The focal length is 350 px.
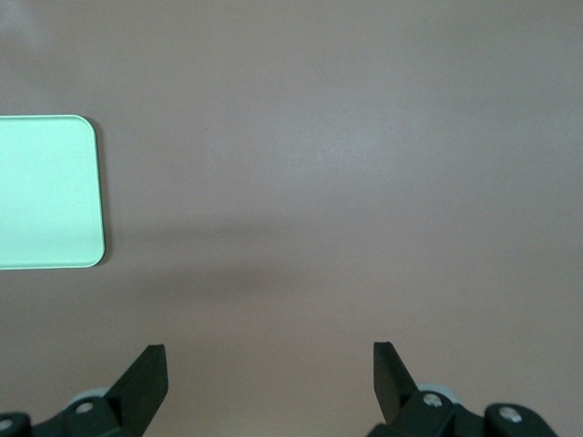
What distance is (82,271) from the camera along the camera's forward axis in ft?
2.086

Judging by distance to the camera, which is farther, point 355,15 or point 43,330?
point 43,330

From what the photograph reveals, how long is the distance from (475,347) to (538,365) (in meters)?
0.134

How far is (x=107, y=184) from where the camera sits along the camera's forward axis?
0.618m

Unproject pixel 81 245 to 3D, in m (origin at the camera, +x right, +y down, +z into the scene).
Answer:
(-0.379, 0.045, 0.624)

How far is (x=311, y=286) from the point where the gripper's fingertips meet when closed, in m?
0.490

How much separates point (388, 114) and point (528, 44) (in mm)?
269

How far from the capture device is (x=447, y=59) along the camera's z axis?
60.5 centimetres

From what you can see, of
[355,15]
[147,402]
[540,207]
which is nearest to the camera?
[147,402]

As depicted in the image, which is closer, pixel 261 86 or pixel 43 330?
pixel 261 86

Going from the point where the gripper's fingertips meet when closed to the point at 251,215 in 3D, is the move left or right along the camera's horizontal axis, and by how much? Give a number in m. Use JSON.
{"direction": "left", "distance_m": 0.064}

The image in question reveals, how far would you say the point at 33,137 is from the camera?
1.972 feet

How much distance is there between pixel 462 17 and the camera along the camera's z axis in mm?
596

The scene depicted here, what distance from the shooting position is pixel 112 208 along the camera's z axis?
62.3cm

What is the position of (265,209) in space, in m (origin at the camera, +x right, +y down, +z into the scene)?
(-0.050, -0.018, 0.630)

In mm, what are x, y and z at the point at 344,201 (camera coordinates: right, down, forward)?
(91, -33, 631)

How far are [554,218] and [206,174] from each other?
0.638m

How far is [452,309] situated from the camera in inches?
25.95

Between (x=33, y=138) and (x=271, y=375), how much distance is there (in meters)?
0.599

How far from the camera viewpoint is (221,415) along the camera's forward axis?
2.216ft

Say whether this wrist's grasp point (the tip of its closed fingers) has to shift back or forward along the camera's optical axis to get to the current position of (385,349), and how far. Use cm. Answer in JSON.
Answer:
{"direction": "back", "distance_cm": 2.5}

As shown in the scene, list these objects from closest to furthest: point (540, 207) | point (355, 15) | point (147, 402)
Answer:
point (147, 402), point (355, 15), point (540, 207)

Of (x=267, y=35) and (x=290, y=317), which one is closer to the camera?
(x=267, y=35)

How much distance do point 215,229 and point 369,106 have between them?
348 mm

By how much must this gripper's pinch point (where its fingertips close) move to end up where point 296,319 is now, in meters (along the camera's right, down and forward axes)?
(0.016, 0.125, 0.491)

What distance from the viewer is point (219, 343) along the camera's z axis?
0.658 m

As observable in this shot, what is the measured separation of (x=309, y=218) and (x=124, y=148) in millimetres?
346
